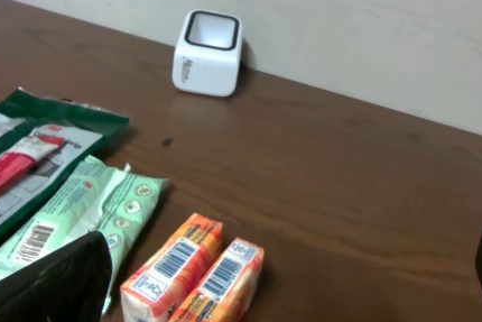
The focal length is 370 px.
<question>Does the scanner fit in 6 centimetres of space side to side? Reply YES or NO.</question>
<answer>NO</answer>
<question>Distance of the orange boxes from the lens?</question>
<answer>I'd estimate 21.8 centimetres.</answer>
